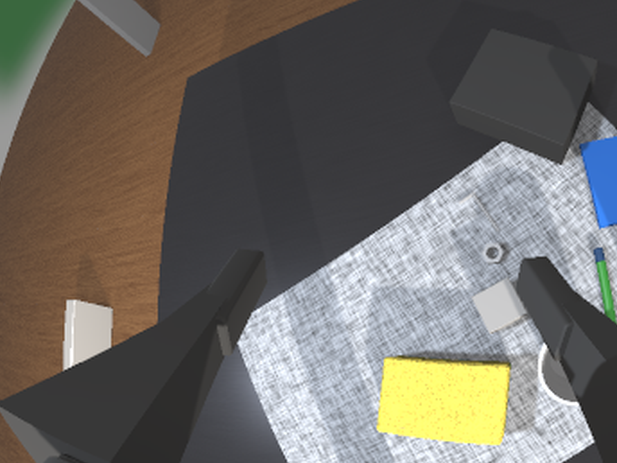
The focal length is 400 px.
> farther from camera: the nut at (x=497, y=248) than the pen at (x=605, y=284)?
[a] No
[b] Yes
b
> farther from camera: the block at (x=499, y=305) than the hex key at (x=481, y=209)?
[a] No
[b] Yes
a
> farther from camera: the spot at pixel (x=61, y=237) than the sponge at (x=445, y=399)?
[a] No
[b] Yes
b
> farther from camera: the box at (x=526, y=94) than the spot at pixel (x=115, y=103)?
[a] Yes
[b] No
b
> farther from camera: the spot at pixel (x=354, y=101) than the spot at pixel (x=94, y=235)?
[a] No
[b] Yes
a
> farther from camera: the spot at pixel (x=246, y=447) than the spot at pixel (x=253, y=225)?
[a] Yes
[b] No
b
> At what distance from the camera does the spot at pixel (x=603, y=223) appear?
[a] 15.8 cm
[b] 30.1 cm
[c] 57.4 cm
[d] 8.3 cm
b
